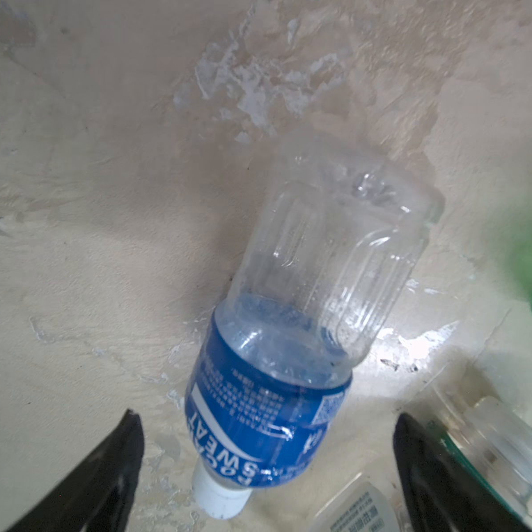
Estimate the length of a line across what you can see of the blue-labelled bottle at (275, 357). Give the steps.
Actual size ≈ 17.5 cm
Endpoints: (203, 509), (373, 153)
Size in the image = √((373 − 203)² + (509 − 153)²) = 395 px
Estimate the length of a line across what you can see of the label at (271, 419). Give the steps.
Actual size ≈ 5.5 cm
Endpoints: (188, 386), (321, 440)
Size in the image = √((321 − 188)² + (440 − 386)²) = 144 px
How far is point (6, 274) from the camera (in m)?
0.164
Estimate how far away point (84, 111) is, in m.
0.141
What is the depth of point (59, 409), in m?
0.185
